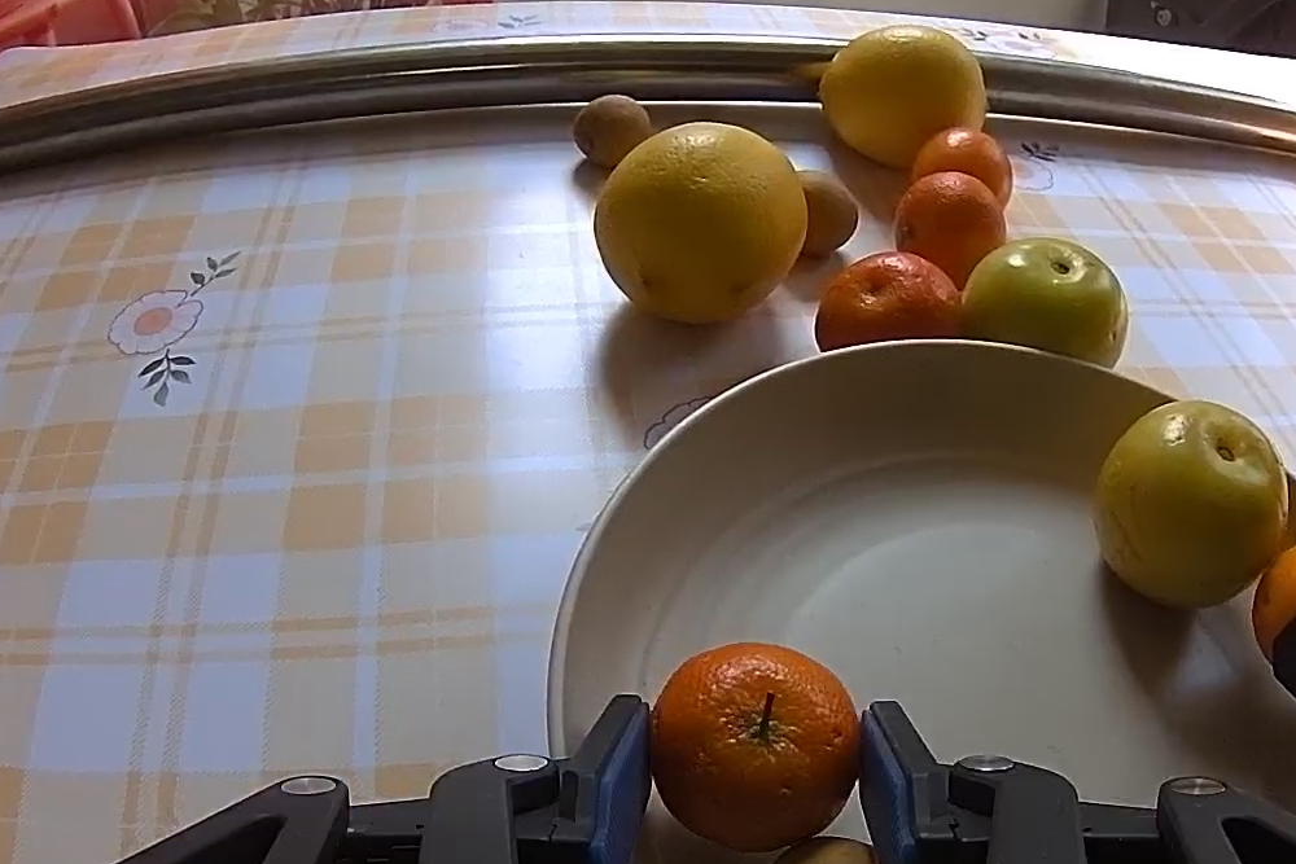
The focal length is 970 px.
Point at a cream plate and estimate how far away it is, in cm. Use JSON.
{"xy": [897, 523], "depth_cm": 22.5}
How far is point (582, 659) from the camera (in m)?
0.167
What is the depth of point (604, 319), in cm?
27.3
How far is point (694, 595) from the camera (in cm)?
20.0
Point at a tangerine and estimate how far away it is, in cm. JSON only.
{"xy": [756, 741], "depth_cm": 13.9}
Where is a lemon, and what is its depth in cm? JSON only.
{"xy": [905, 91], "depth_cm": 32.5}
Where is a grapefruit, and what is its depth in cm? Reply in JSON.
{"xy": [701, 220], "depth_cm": 24.1}
